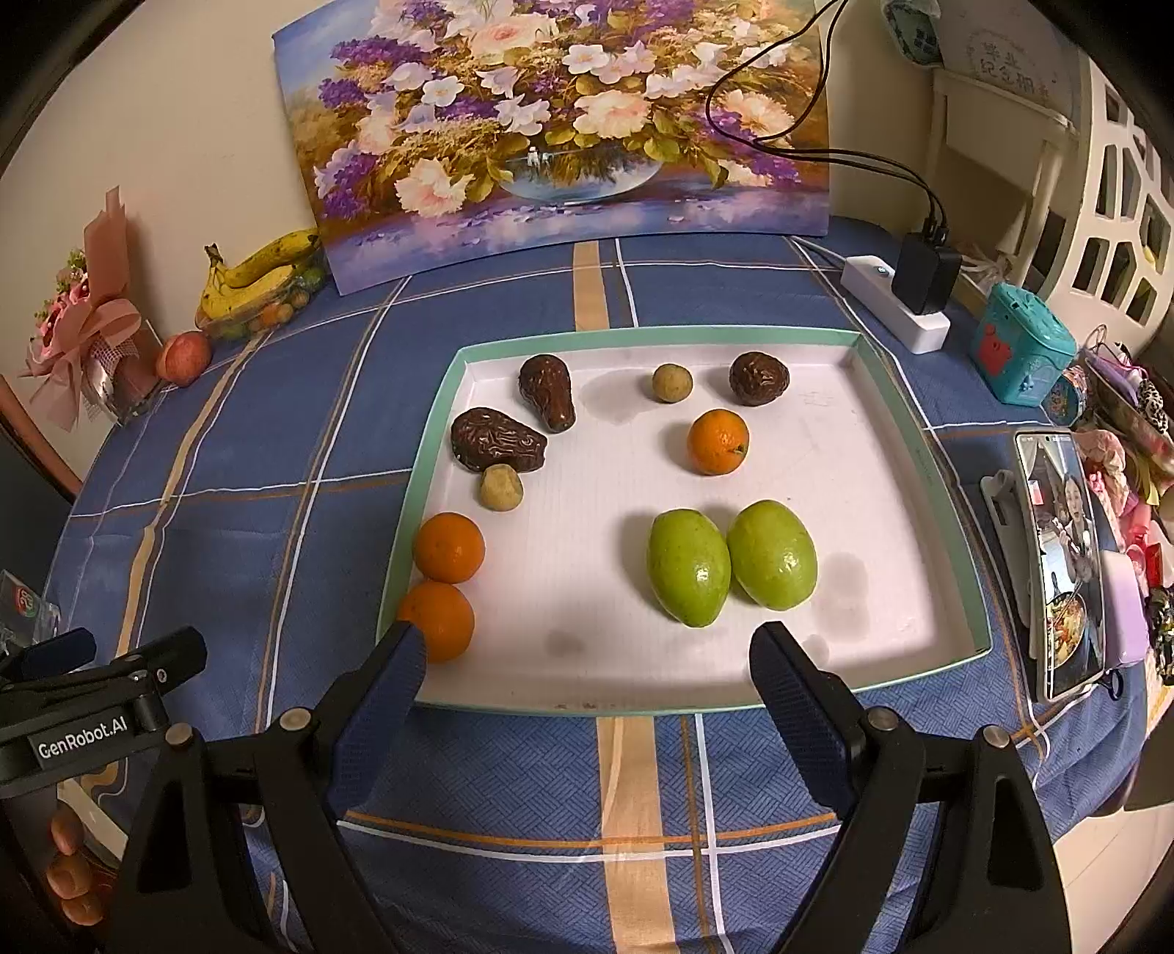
If this photo were converted to a disparity image with closer points shown lighter, which would be darker, the green fruit at <687, 548> or the power strip? Answer: The power strip.
If the flower painting and the green fruit at <687, 548> were slid sideways until both sat on one line of sight from the camera, which would block the view of the other, the flower painting or the green fruit at <687, 548>? Answer: The green fruit.
If you faced the camera, which of your ears, left or right, would be nearer to the power strip? Answer: Left.
Quick one: tapping the power strip to move it farther from the green fruit at <687, 548>. right or left side, as seen in the image? Answer: Left.
Suppose someone exchanges the positions of the flower painting and the green fruit at <687, 548>; where would the green fruit at <687, 548> sit relative to the flower painting in the photo, left or right? Answer: Left.
